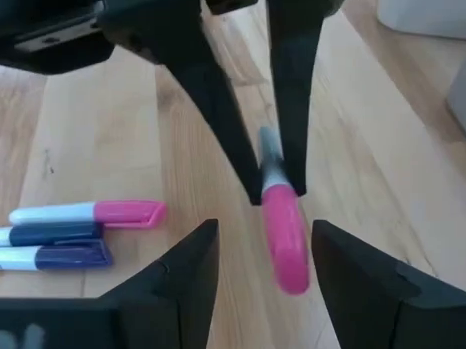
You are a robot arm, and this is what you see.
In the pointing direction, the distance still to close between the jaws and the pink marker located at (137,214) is 62 mm.
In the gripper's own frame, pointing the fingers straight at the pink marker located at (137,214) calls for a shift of 64 mm to the left and 26 mm down.
